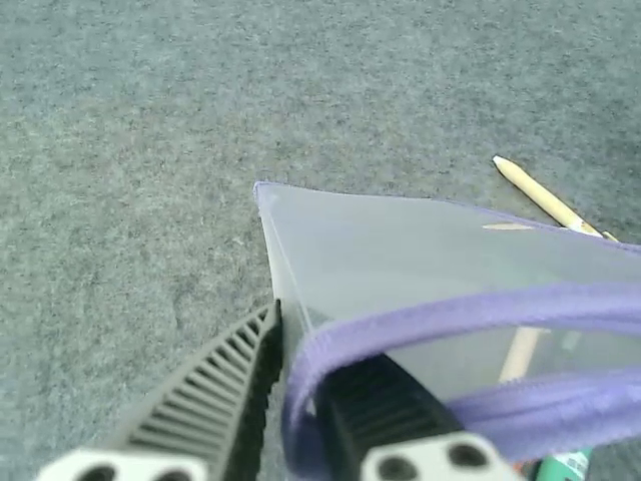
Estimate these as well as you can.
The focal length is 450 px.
the spot at <15, 284> camera distance (cm):
26.4
true distance the spot at <626, 67> to the spot at <15, 284> (cm):
49.7
more distant of the spot at <259, 100> / the spot at <127, 399>:
spot at <259, 100>
camera-nearest of the spot at <626, 67> and the spot at <230, 217>:
spot at <230, 217>
